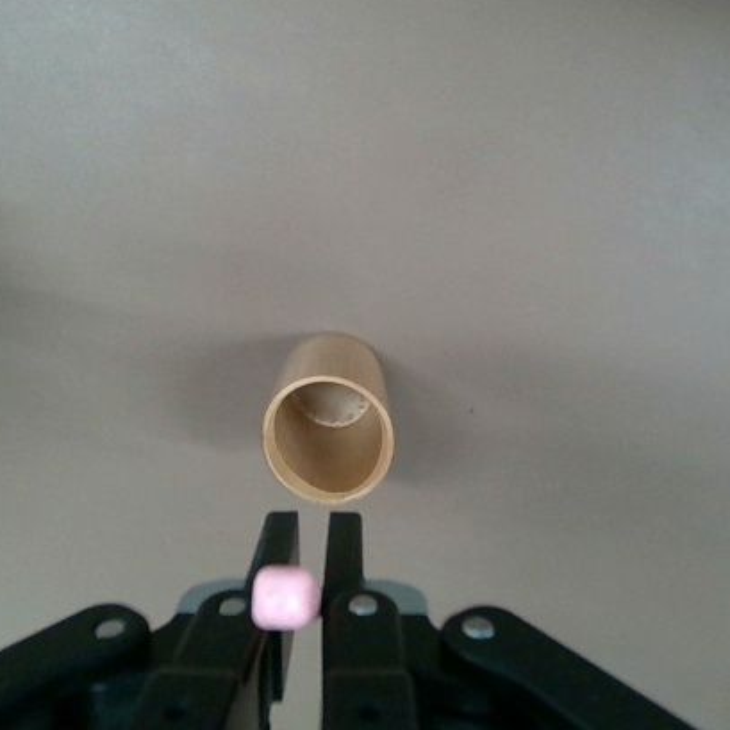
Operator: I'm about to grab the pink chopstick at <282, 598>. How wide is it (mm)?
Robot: 12mm
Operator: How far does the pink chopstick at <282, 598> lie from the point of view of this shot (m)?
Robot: 0.120m
